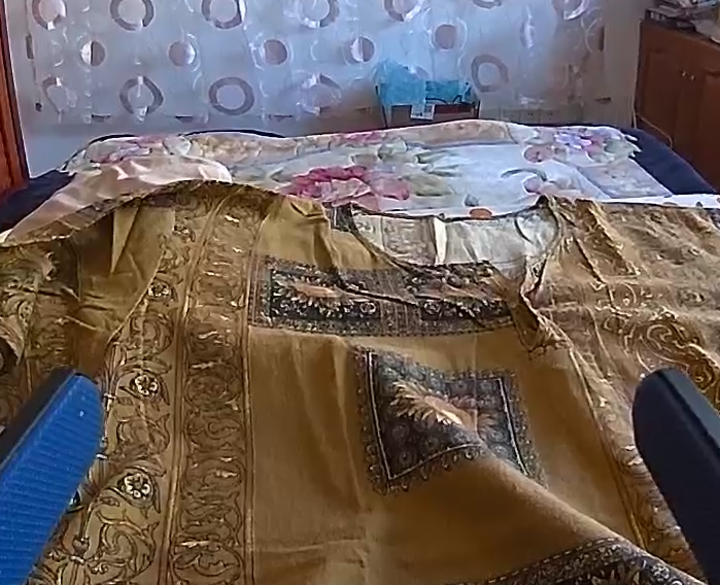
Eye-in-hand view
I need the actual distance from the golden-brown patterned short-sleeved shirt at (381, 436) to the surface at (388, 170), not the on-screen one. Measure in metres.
About 1.065 m, straight-line.

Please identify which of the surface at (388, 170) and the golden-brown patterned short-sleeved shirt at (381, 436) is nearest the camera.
That would be the golden-brown patterned short-sleeved shirt at (381, 436).

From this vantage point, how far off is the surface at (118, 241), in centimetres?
About 42.1 cm from the camera.

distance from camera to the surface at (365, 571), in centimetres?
Somewhere near 25.1 cm.

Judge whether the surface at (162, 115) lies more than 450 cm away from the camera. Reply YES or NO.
NO

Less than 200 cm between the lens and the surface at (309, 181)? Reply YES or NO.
YES

